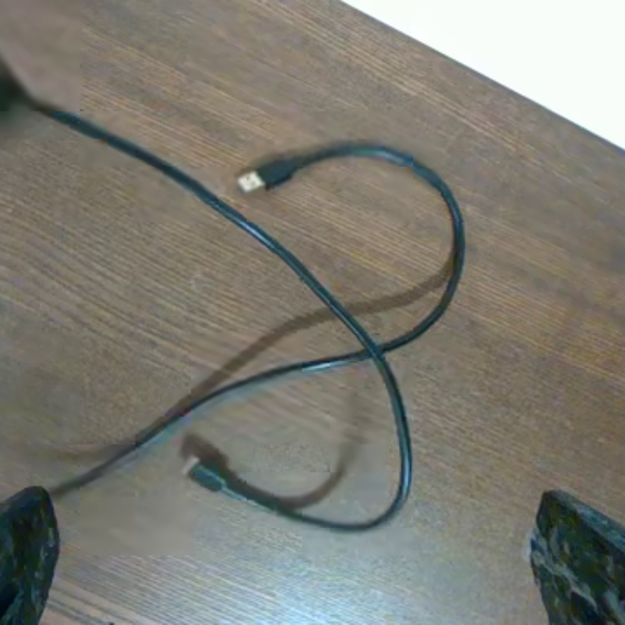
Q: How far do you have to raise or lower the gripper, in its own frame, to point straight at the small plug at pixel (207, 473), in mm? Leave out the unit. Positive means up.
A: -151
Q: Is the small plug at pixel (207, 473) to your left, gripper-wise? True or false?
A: true
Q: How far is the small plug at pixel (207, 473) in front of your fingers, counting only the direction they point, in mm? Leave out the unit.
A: 187
